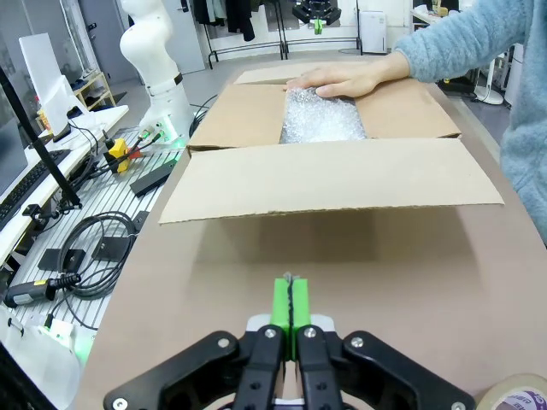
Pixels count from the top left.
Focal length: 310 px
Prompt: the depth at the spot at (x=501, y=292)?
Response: 27.8 cm.

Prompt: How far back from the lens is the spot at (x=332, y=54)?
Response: 358.3 cm.

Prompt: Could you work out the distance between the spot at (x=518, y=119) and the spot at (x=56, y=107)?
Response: 123.7 cm.

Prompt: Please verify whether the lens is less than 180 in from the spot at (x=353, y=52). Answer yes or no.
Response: Yes.

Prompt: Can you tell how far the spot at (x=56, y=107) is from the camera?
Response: 79.3 cm.

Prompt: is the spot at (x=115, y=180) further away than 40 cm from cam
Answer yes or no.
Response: Yes.

